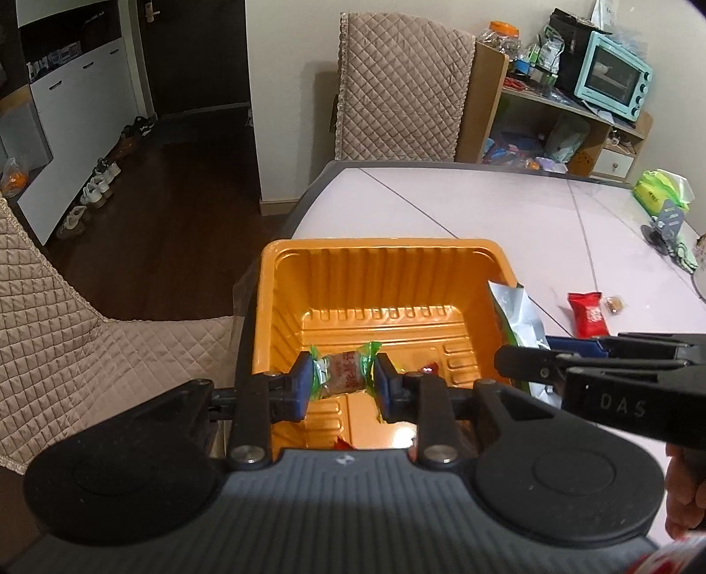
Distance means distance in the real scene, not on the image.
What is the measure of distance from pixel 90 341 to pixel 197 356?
11.72 inches

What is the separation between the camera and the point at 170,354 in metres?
0.61

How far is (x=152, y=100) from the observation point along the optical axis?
2231 mm

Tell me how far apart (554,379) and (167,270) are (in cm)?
144.1

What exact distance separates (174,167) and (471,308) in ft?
6.82

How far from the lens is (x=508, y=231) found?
41.2 centimetres

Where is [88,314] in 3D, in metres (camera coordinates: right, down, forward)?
(-0.595, 0.082, 0.591)

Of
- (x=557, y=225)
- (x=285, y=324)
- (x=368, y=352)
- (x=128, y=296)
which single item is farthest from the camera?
(x=128, y=296)

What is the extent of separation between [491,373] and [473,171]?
0.37 m

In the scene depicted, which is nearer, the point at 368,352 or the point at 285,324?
the point at 368,352

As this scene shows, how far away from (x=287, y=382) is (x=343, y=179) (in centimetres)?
39.5

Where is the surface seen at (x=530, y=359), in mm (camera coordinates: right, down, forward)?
(99, 43, 153)

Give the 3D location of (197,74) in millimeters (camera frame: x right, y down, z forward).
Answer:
(-1211, -1685, 2125)

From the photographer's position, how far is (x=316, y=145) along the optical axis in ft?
4.30

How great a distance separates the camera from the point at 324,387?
143 millimetres

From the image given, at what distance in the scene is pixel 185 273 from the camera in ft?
4.17

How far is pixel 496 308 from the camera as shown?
0.20m

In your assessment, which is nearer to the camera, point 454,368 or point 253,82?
point 454,368

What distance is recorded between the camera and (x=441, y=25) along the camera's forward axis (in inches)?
30.44

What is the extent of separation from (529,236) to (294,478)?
0.46 m

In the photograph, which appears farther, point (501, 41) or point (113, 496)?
point (501, 41)

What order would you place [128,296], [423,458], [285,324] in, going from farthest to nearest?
1. [128,296]
2. [285,324]
3. [423,458]

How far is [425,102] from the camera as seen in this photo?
3.137 ft
